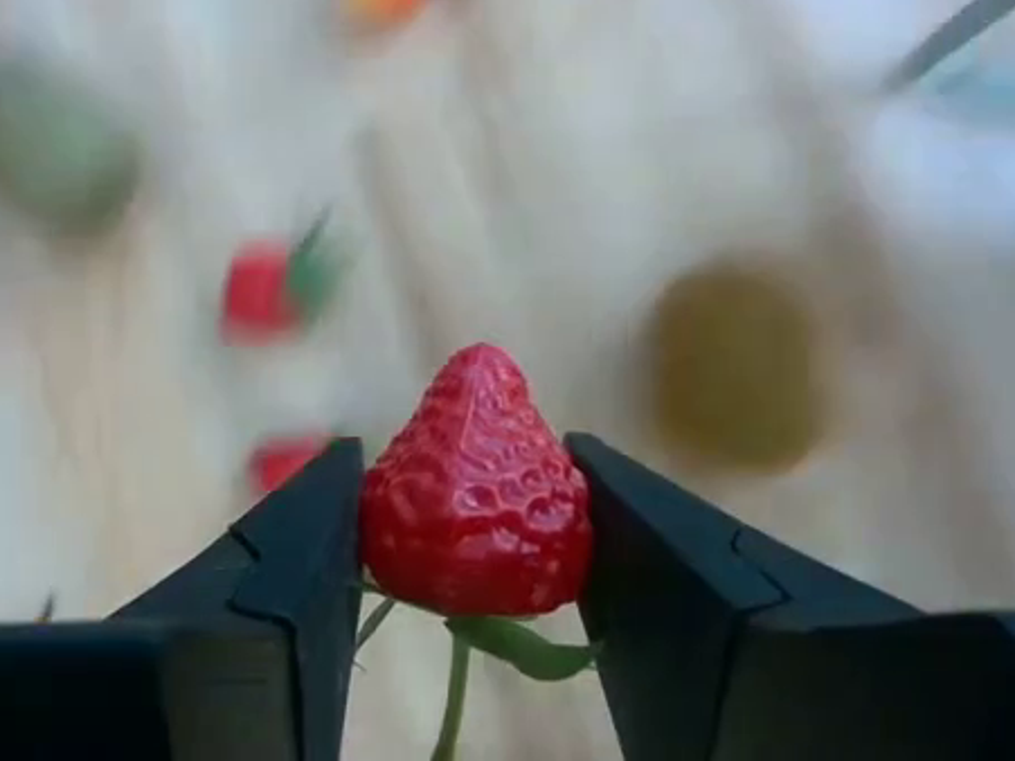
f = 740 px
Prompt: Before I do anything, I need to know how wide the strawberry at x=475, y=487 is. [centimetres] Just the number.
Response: 2.8

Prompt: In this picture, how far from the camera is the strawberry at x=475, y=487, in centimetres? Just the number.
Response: 8.6

